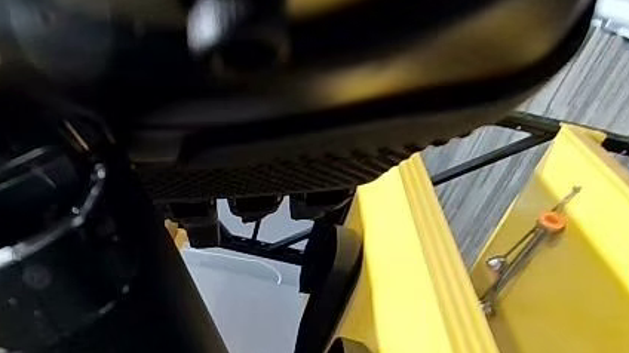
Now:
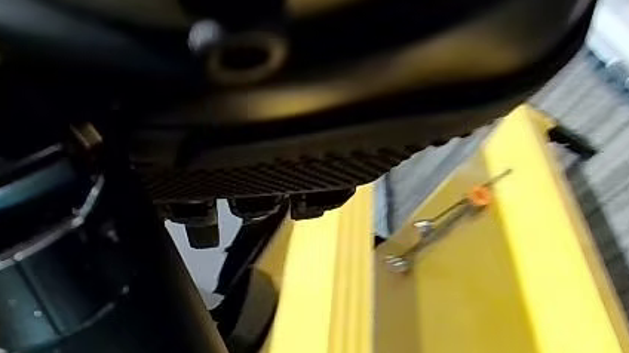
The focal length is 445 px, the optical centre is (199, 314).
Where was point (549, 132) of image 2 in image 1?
[602, 144]
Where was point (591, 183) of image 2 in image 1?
out of view
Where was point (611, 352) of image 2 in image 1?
out of view
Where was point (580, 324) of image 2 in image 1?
out of view
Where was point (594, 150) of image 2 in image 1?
out of view
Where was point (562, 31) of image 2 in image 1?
on the gripper
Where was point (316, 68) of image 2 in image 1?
on the gripper
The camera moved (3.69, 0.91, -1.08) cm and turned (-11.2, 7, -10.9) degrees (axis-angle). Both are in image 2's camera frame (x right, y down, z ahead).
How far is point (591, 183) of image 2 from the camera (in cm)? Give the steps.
Match in image 1: out of view, so can't triangulate
Depth ≈ 86.1 cm
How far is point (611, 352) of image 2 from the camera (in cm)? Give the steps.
Match in image 1: out of view, so can't triangulate
Depth ≈ 51.6 cm
